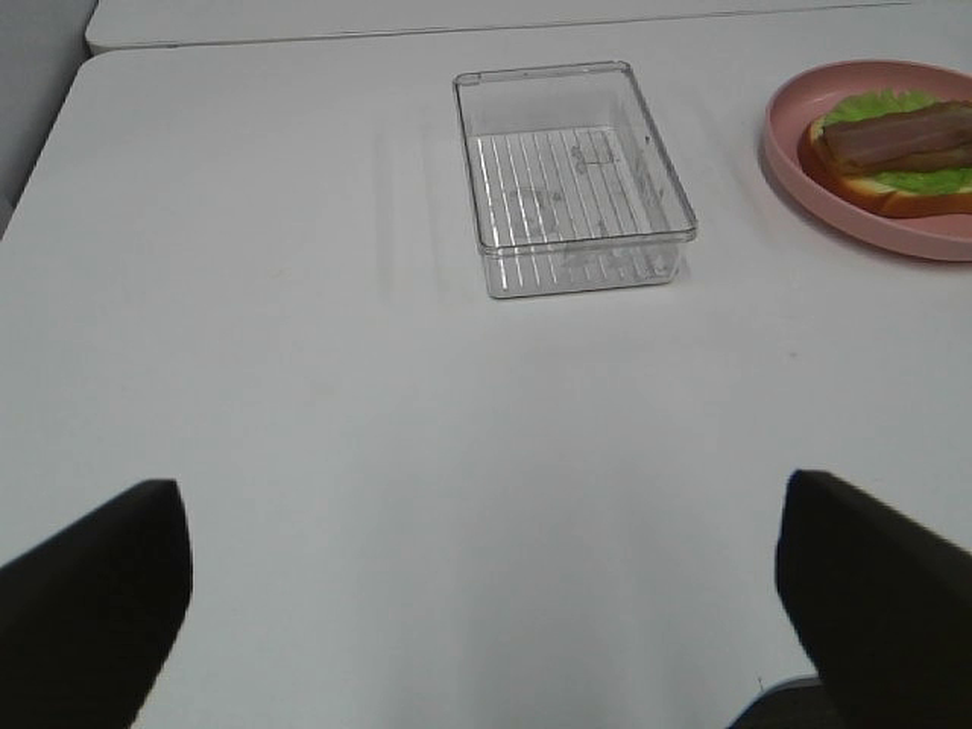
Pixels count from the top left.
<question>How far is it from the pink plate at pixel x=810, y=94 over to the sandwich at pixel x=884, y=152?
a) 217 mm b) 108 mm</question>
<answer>b) 108 mm</answer>
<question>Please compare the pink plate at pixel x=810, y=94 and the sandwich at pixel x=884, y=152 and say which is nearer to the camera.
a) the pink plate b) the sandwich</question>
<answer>b) the sandwich</answer>
